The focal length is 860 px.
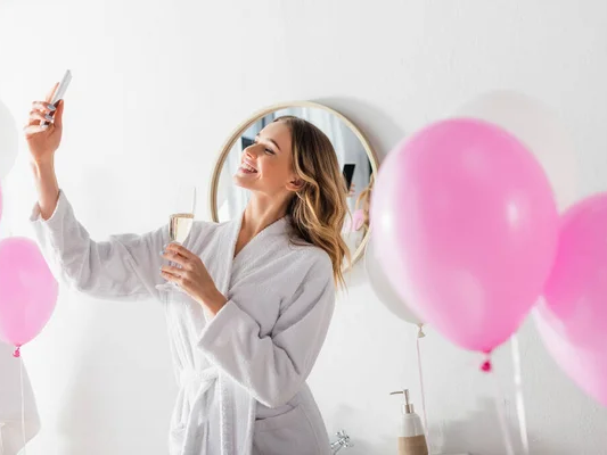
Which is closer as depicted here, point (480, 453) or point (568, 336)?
point (568, 336)

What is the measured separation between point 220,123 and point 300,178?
670mm

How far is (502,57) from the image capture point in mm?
2027

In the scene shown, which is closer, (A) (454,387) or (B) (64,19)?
(A) (454,387)

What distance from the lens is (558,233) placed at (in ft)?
4.10

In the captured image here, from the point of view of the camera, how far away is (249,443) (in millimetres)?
1709

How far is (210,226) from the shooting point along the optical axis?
1995 mm

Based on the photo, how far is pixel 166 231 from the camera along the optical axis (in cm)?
199

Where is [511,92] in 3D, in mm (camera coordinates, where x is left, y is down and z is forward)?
(-367, -237, 1522)

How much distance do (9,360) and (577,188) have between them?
5.60 ft

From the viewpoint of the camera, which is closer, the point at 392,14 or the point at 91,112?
the point at 392,14

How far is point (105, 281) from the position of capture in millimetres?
1888

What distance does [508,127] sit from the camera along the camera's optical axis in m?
1.49

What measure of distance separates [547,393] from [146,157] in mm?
1401

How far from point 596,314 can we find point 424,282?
24 cm

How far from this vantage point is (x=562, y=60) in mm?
1950

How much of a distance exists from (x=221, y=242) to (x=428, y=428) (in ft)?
2.23

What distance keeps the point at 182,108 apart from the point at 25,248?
764 mm

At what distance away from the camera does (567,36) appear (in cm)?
194

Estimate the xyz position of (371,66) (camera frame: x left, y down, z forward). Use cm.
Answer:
(-18, -42, 224)

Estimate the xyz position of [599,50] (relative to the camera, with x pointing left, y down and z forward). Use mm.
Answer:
(-651, -389, 1902)

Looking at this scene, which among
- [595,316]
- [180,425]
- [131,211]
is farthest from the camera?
[131,211]

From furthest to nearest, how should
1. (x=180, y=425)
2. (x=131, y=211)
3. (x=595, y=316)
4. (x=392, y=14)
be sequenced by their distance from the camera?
(x=131, y=211) > (x=392, y=14) > (x=180, y=425) > (x=595, y=316)
